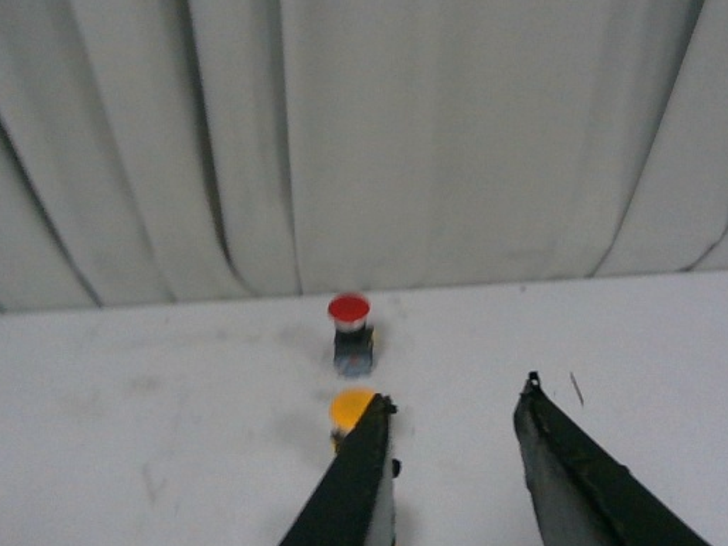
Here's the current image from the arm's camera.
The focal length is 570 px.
1. i need the depth for point [664, 86]
Use inches. Return JSON.
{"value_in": 19.6}
2. Is point [690, 276] nearer the camera than point [435, 184], or is it the reverse? Return JSON.
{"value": "point [435, 184]"}
3. how far apart point [146, 242] and point [172, 183]
Use inches. Return JSON.
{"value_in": 3.5}
4. Would point [254, 178] be more than 45 inches from the camera in this shot? Return JSON.
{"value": false}
